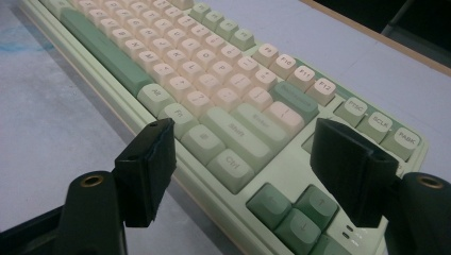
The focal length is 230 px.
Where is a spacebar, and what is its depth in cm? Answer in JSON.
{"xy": [127, 71], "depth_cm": 16.3}
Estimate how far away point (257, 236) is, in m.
0.11
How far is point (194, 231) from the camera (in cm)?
13.0
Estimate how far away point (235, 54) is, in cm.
19.0
